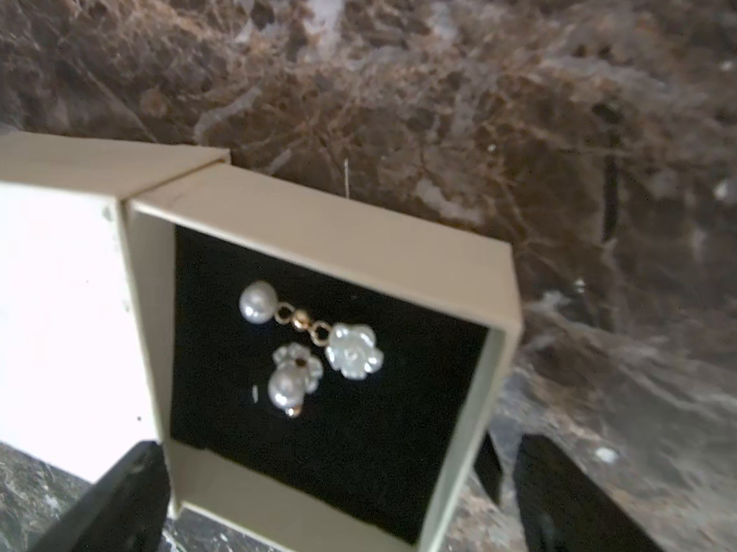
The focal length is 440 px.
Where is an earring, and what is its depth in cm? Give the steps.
Location: (350, 341)
Edges: (246, 288), (381, 365)
Apparent size = √((381 - 246)² + (365 - 288)²) = 155 px
Actual size ≈ 3.2 cm
Distance = focal length · actual size / apparent size = 440 · 3.2 / 155 = 9.1 cm
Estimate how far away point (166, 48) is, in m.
0.11
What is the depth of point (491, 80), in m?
0.09
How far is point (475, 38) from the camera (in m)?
0.09
